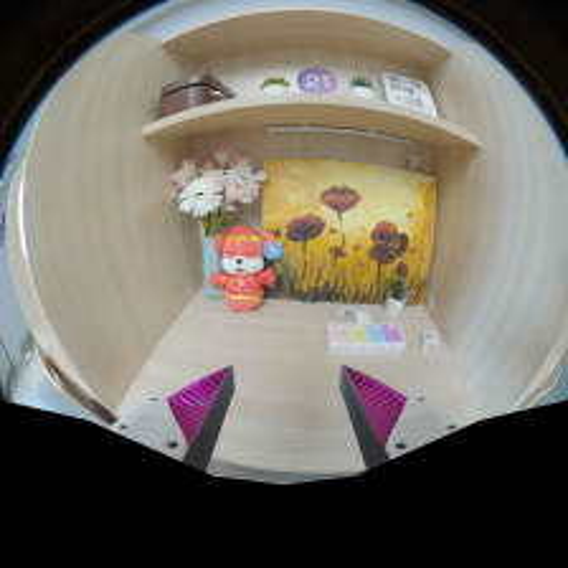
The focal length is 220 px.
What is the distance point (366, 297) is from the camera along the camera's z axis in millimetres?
617

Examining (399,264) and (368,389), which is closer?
(368,389)

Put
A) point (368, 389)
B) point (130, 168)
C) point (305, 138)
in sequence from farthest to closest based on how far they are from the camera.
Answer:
1. point (305, 138)
2. point (130, 168)
3. point (368, 389)

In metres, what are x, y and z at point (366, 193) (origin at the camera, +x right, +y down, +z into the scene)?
(0.217, -0.237, 0.527)

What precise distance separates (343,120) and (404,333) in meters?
0.549

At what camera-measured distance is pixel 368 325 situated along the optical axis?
495 mm

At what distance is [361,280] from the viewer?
0.602 metres

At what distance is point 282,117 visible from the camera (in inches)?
15.86

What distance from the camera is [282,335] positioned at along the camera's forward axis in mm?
529

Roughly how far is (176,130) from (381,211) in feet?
1.866

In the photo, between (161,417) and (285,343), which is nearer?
(161,417)

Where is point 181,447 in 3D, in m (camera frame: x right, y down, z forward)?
(-0.041, 0.065, 0.061)

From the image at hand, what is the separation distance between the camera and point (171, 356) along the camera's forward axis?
1.513ft

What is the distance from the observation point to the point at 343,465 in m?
0.247

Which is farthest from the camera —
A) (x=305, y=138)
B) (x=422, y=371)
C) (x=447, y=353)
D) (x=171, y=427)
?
(x=305, y=138)

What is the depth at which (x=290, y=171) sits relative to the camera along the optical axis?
0.540 metres

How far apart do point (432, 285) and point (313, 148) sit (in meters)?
0.531

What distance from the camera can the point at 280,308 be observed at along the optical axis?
62.9cm

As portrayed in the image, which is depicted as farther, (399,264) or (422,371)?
(399,264)

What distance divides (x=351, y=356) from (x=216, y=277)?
39.4 cm

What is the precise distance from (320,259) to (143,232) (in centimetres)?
46.2

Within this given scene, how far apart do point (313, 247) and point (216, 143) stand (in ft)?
1.436

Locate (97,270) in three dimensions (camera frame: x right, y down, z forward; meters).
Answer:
(-0.346, -0.024, 0.298)
